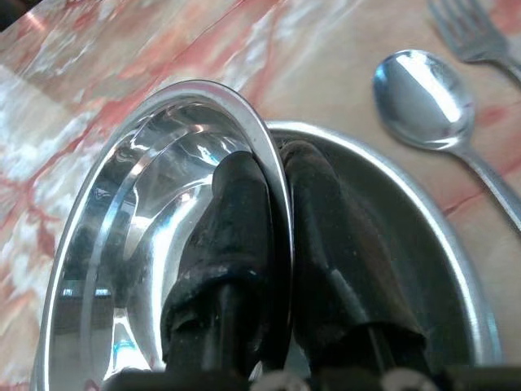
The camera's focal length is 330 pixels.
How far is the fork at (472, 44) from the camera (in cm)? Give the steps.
Real span ≈ 2.4 cm
Edge pixels: (456, 57), (495, 27)
Span in the image = √((495 - 456)² + (57 - 27)²) = 49 px
Depth = focal length × real span / span in the image = 330 × 2.4 / 49 = 16.2 cm
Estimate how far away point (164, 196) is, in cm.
16.4
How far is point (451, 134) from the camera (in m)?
0.14
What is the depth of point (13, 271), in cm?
26.3
